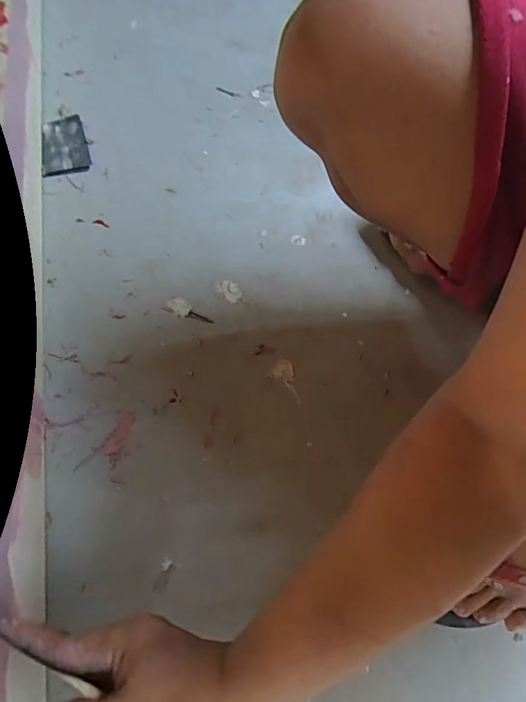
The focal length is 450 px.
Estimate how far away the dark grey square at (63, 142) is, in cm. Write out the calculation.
Edges: (67, 116), (66, 175)
Physical span ~ 8.4 cm
Span in pixels = sqrt((67 - 66)**2 + (175 - 116)**2) = 59 px
Distance = focal length * physical span / span in pixels = 450 * 8.4 / 59 = 64.1 cm
